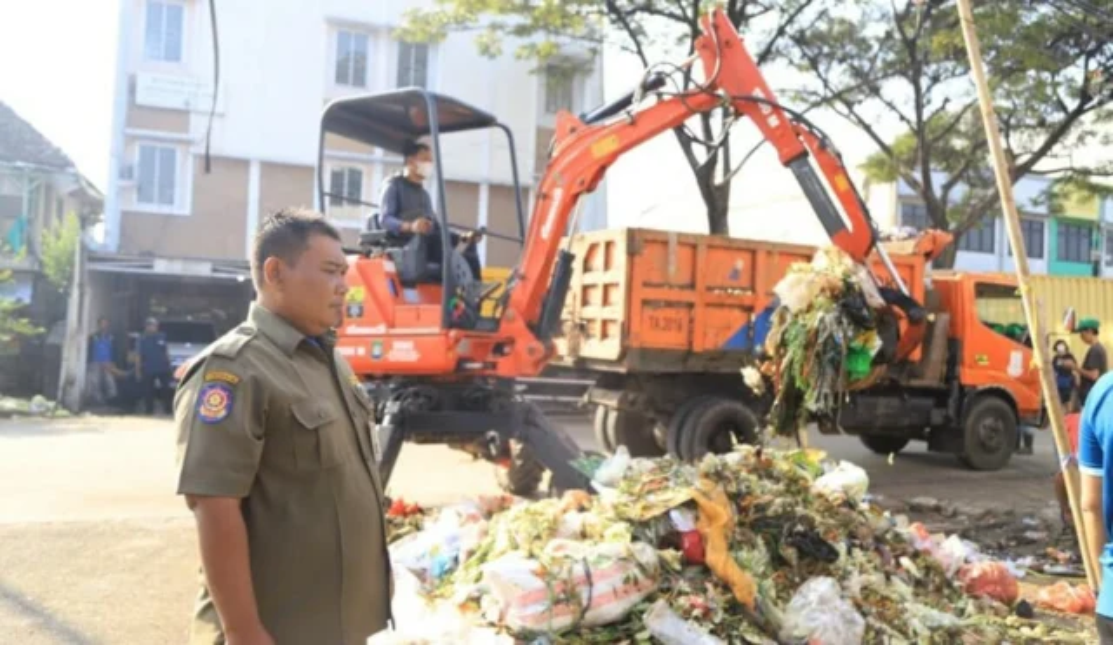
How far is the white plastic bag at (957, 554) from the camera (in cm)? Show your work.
Edges: (941, 564), (976, 545)
True span ≈ 23.3 cm
Span in the image = √((976 - 941)² + (564 - 545)²) = 40 px
Focal length ≈ 960 px
Distance = focal length · true span / span in the image = 960 · 23.3 / 40 = 559.2 cm
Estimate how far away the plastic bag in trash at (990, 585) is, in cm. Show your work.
Edges: (960, 574), (1019, 592)
True span ≈ 35.0 cm
Span in the image = √((1019 - 960)² + (592 - 574)²) = 62 px
Distance = focal length · true span / span in the image = 960 · 35.0 / 62 = 541.9 cm
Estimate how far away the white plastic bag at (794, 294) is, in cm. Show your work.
Edges: (774, 292), (815, 292)
True span ≈ 26.8 cm
Span in the image = 815 - 774 = 41 px
Distance = focal length · true span / span in the image = 960 · 26.8 / 41 = 627.5 cm
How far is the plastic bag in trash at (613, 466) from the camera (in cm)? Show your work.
Edges: (627, 449), (596, 490)
True span ≈ 32.6 cm
Span in the image = √((627 - 596)² + (490 - 449)²) = 51 px
Distance = focal length · true span / span in the image = 960 · 32.6 / 51 = 613.6 cm
